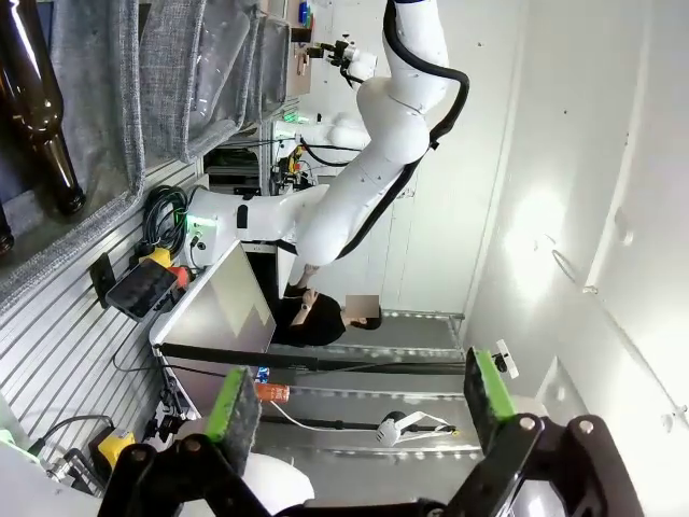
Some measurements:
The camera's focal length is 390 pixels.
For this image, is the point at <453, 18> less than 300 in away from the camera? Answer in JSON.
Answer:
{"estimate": true}
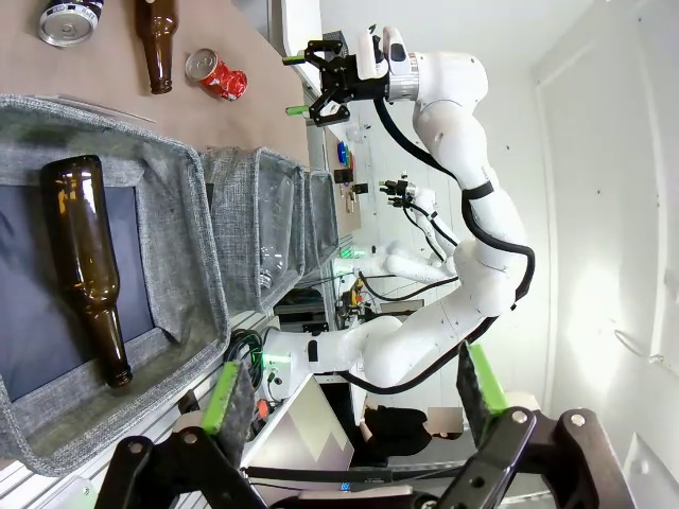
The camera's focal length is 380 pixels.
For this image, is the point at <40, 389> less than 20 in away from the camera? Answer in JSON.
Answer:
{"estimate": true}
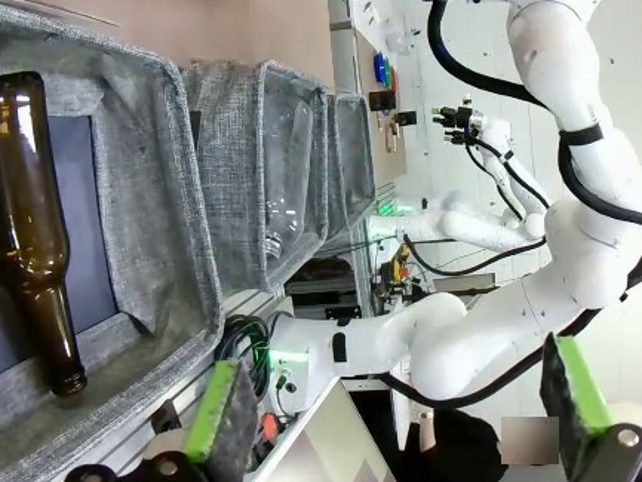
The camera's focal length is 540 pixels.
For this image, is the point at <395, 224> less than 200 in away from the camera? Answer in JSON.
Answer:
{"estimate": true}
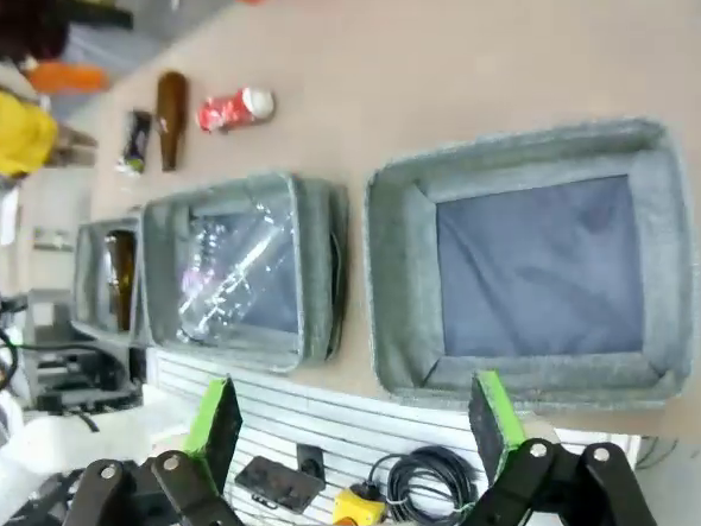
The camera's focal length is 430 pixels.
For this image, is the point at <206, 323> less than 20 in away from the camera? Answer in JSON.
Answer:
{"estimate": false}
